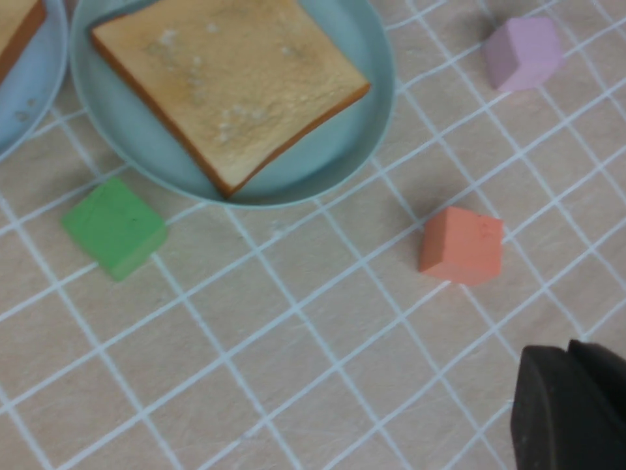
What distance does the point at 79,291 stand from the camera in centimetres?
31.2

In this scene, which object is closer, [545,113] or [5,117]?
[5,117]

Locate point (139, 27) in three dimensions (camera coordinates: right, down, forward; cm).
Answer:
(-9.8, -11.7, 34.0)

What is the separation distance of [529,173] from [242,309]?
0.214m

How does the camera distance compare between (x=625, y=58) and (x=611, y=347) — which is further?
(x=625, y=58)

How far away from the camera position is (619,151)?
0.418 m

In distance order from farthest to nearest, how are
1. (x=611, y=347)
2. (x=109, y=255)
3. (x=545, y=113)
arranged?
(x=545, y=113), (x=611, y=347), (x=109, y=255)

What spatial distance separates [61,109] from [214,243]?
0.113 metres

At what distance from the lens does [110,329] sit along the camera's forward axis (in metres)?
0.310

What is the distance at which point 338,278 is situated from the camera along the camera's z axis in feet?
1.129

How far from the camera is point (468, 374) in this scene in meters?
0.345

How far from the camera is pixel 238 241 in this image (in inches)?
13.29

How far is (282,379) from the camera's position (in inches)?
12.65

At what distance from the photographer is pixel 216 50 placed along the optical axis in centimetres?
34.7

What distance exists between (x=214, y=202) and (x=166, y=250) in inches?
1.50

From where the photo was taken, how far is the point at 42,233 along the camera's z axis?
31.6 centimetres

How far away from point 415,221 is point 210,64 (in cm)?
15.3

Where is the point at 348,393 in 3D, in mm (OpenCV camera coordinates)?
(20, 89, 327)

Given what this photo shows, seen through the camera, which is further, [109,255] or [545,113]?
[545,113]

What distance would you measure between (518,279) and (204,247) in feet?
0.645

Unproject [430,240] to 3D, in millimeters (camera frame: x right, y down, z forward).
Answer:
(70, 3, 349)

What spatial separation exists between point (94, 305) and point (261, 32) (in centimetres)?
18.4

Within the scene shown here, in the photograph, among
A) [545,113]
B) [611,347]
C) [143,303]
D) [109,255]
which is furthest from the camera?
[545,113]
